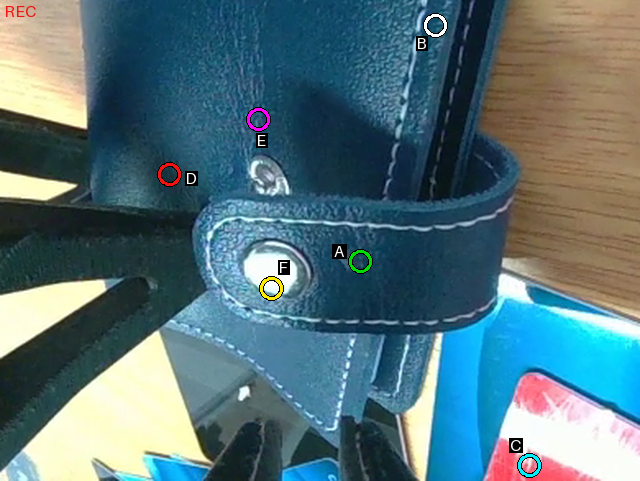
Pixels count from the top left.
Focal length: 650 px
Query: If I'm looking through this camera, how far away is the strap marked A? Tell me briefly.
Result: The depth is 3.2 in.
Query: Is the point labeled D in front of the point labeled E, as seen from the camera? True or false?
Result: false
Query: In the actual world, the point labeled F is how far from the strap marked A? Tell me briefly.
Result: Straight line: 0.5 in.
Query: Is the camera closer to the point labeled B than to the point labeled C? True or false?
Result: true
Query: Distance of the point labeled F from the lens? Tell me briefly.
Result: Around 3.4 in.
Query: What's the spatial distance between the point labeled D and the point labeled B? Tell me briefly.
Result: I get 2.5 in.
